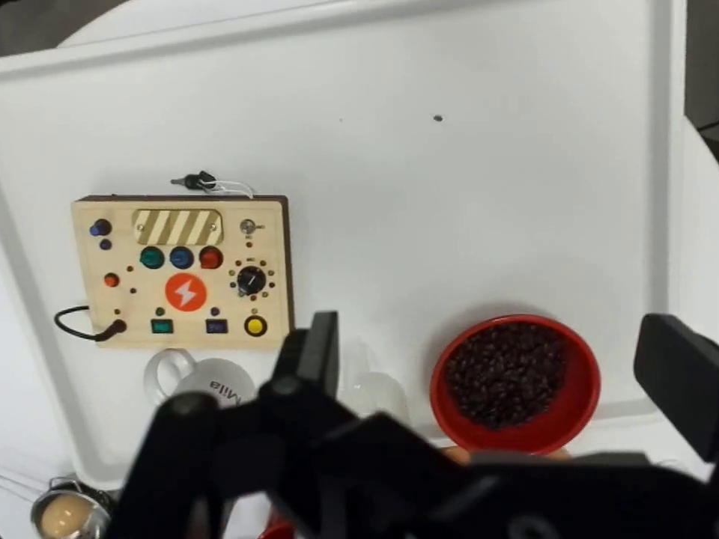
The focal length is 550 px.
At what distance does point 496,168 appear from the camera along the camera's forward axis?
1.674 ft

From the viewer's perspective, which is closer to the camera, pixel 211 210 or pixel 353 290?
pixel 211 210

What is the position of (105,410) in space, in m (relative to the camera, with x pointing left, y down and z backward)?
(0.278, 0.155, -0.614)

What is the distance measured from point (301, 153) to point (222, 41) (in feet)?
0.383

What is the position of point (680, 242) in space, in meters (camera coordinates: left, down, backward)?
(-0.302, -0.025, -0.505)

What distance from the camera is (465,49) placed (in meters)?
0.480

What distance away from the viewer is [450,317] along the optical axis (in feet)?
1.835

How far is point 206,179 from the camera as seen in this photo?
52.4cm

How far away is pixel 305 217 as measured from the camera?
0.535 m

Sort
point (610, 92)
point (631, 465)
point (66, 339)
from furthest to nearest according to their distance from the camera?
point (66, 339) → point (610, 92) → point (631, 465)

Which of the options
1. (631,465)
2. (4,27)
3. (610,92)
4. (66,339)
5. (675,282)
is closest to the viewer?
(631,465)

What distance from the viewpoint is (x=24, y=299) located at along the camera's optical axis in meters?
0.558

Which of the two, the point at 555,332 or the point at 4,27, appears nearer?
the point at 555,332

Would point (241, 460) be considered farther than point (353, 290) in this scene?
No

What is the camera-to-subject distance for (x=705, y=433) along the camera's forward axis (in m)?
0.127

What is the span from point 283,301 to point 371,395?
12.3 cm

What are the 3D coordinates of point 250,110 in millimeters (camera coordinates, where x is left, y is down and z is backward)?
(99, -146, -508)

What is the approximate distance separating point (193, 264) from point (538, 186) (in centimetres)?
33.3

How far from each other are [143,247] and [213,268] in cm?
6.7

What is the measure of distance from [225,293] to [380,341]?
0.164 metres

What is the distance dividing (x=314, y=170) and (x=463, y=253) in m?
0.165

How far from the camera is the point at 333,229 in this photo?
53.7cm

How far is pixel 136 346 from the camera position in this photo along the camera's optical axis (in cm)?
55.8
